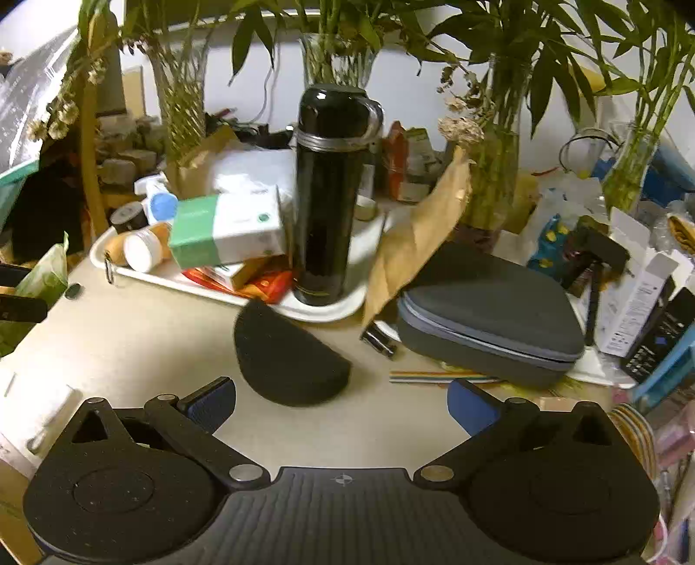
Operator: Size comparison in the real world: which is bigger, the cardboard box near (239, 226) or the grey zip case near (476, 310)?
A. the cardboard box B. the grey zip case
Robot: B. the grey zip case
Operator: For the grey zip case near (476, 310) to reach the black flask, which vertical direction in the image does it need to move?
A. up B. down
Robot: A. up
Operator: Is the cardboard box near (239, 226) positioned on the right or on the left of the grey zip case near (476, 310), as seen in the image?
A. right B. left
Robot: B. left
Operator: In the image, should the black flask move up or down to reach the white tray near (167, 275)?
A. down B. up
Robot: A. down
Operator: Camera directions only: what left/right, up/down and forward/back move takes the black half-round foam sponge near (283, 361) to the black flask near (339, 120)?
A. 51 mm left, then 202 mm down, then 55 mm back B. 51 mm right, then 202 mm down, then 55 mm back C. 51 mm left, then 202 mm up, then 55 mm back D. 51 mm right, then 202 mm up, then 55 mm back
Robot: D. 51 mm right, then 202 mm up, then 55 mm back
